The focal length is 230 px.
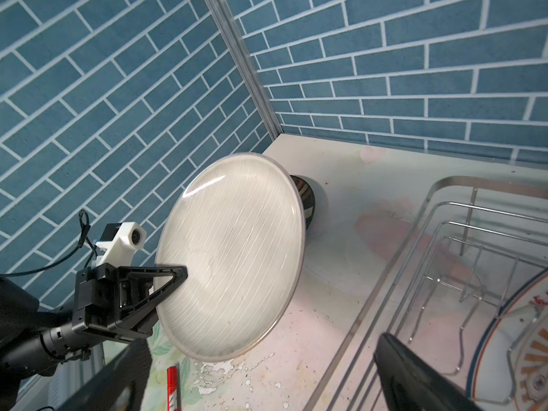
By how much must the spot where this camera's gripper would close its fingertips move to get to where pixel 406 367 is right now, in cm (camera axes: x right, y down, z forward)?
(5.0, -0.6, -1.7)

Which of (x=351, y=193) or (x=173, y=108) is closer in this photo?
(x=351, y=193)

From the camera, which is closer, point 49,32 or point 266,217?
point 266,217

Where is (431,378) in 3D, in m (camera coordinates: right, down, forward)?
(0.047, 0.049, 0.070)

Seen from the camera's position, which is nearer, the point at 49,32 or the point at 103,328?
the point at 103,328

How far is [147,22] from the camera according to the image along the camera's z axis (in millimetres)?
499

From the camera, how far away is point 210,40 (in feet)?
1.944

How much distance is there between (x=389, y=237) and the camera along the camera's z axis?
1.265 feet

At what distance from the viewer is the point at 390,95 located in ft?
1.517

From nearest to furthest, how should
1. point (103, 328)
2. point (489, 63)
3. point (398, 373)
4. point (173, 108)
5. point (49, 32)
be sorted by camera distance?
1. point (398, 373)
2. point (103, 328)
3. point (489, 63)
4. point (49, 32)
5. point (173, 108)

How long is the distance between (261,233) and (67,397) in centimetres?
58.8

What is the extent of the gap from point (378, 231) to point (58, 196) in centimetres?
64.3

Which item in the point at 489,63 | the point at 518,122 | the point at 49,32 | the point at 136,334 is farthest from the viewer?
the point at 49,32

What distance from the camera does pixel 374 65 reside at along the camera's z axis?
0.444 m

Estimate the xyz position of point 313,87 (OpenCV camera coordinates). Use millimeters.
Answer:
(93, -265, 575)

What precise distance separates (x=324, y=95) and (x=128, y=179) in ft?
1.679

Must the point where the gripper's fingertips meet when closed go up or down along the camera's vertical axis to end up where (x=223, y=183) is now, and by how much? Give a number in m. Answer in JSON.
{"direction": "up", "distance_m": 0.078}

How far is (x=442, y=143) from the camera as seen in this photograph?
18.19 inches

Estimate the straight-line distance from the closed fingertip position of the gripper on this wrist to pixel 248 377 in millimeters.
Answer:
308

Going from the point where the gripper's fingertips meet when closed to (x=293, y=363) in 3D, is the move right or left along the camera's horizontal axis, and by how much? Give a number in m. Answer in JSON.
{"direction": "right", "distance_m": 0.034}

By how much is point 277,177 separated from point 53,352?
277 mm

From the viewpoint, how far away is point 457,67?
1.203 ft

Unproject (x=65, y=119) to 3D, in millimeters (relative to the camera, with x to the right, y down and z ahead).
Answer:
(-421, -163, 446)

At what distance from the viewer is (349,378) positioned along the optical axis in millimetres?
288

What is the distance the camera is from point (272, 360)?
1.105ft

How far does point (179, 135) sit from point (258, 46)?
29.2cm

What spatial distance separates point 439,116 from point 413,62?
0.100 meters
